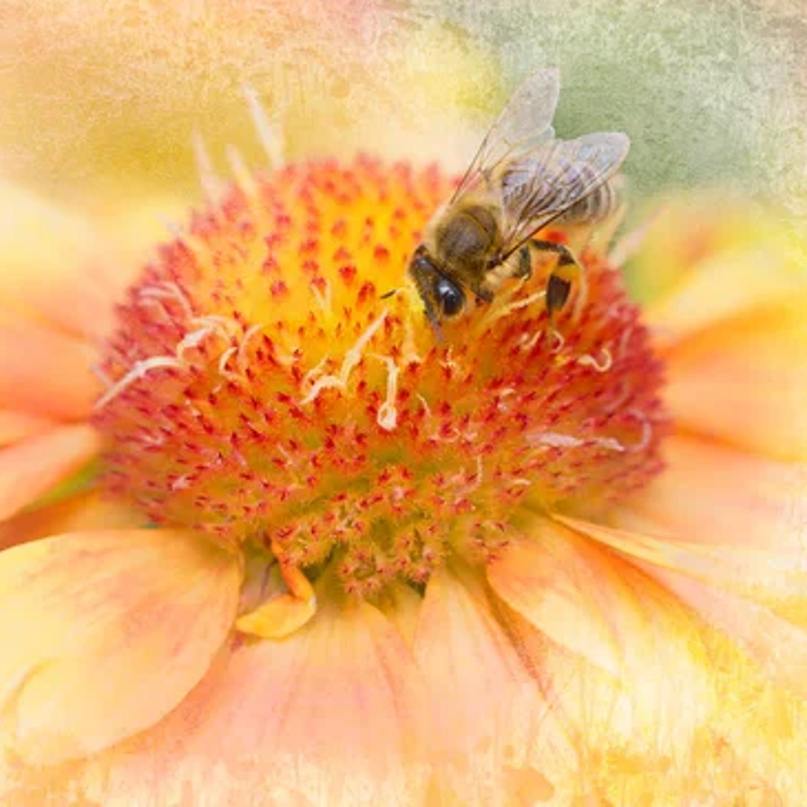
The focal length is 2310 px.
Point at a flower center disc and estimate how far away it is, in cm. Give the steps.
Location: (365, 388)
Opposite edges: (109, 352), (662, 427)
Size in the image = √((662 − 109)² + (427 − 352)²) = 558 px
Real size ≈ 2.8 cm
Depth = focal length × real size / size in the image = 2310 × 2.8 / 558 = 11.6 cm
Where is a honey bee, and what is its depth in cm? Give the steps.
Location: (516, 204)
Opposite edges: (430, 321), (595, 133)
Size in the image = √((595 − 430)² + (321 − 133)²) = 250 px
Real size ≈ 1.3 cm
Depth = focal length × real size / size in the image = 2310 × 1.3 / 250 = 12.0 cm
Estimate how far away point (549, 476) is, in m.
0.117
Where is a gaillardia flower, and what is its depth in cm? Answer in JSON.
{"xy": [381, 511], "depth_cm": 11.3}
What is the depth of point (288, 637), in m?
0.114
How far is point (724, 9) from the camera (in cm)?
12.4
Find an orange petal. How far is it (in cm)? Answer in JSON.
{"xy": [80, 635], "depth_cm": 11.4}
